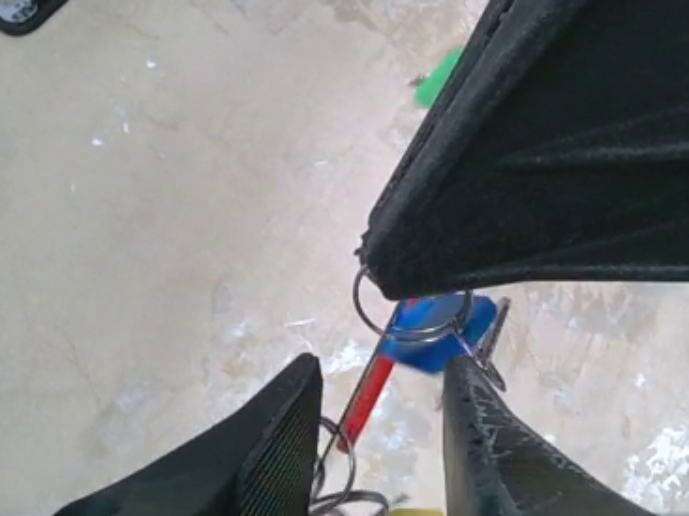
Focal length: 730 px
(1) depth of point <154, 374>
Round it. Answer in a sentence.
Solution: Point <154, 374> has a depth from the camera of 0.47 m.
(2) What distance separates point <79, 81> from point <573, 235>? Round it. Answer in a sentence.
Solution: Going straight from point <79, 81> to point <573, 235> covers 0.50 m.
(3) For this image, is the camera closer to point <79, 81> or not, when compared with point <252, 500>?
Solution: no
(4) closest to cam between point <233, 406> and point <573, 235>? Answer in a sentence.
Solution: Between point <233, 406> and point <573, 235>, the one more in the foreground is point <573, 235>.
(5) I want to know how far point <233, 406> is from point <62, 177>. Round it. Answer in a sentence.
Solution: Measured point to point, point <233, 406> and point <62, 177> are 0.20 m apart.
